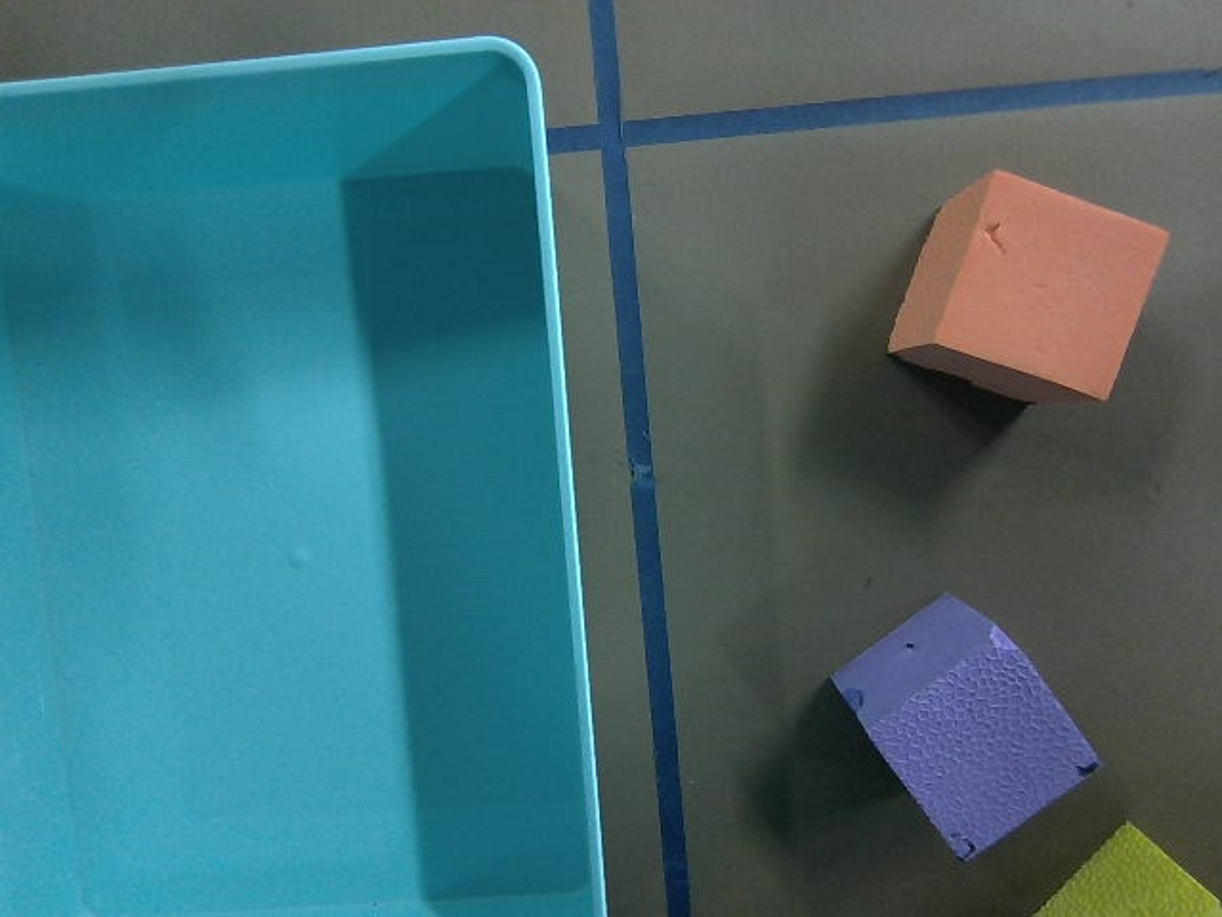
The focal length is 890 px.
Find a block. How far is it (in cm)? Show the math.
Pixel: (1033, 277)
Endpoints: (920, 253), (1133, 330)
Span in pixels = sqrt((1133 - 920)^2 + (330 - 253)^2) = 226 px
Physical span ≈ 8.0 cm
Depth = focal length * physical span / span in pixels = 890 * 8.0 / 226 = 31.5 cm
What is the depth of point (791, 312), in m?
0.36
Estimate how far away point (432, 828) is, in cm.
37.4
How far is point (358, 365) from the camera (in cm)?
35.9
